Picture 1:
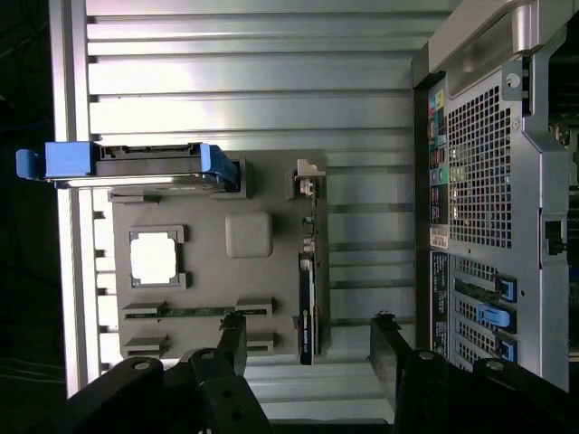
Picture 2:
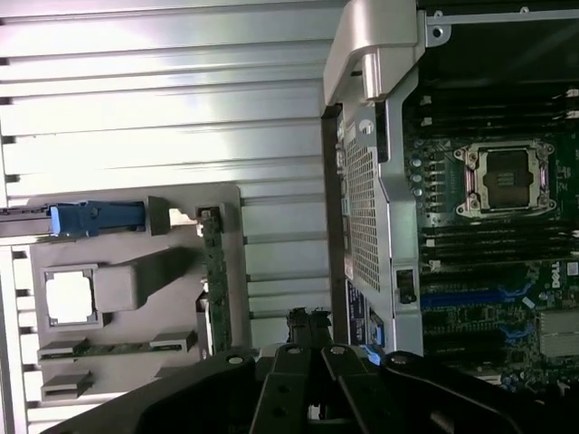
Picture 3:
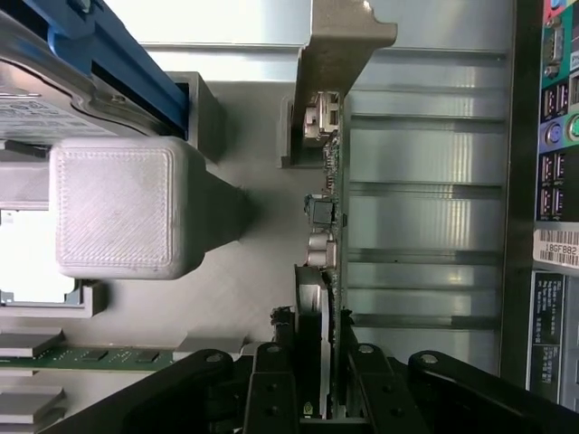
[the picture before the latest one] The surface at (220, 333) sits 307 millimetres from the camera.
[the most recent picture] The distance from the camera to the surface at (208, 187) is 88 millimetres.
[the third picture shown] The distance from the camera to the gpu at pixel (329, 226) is 140 millimetres.
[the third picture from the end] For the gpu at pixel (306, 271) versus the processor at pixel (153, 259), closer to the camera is the gpu.
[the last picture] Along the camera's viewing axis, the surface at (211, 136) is 192 millimetres out.
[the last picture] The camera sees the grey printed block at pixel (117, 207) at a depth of 68 millimetres.
